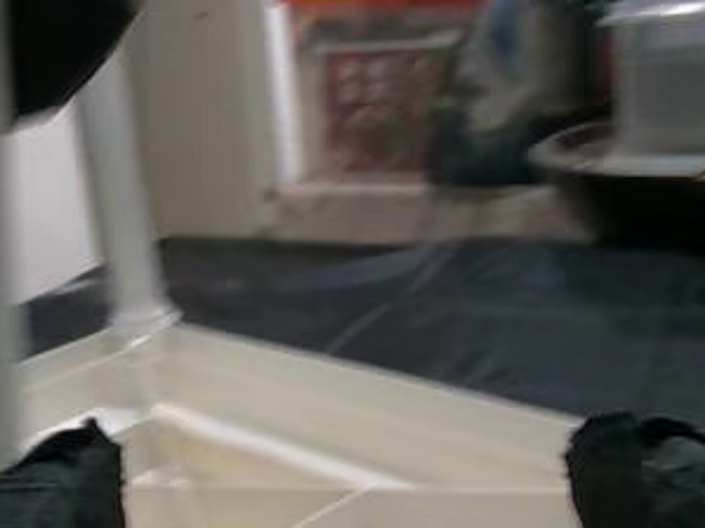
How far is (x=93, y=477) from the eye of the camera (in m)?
0.088

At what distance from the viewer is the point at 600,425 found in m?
0.101

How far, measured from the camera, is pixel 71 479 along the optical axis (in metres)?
0.084

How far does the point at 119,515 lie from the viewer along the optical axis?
9.9 cm

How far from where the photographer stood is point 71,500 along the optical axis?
0.081m
